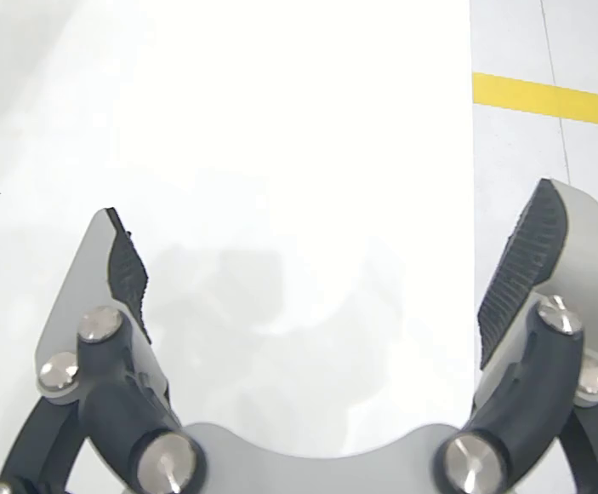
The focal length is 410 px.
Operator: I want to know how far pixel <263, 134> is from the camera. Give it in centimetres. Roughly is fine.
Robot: It's roughly 25 centimetres from the lens.
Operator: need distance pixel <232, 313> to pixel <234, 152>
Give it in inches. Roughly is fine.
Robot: ~4 inches
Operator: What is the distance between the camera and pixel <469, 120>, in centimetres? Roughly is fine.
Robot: Depth: 26 centimetres.
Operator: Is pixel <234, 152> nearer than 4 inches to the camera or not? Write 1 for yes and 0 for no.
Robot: 0
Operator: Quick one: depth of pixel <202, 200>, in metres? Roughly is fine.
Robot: About 0.24 metres from the camera.
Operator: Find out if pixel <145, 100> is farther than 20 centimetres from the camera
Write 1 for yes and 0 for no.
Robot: 1
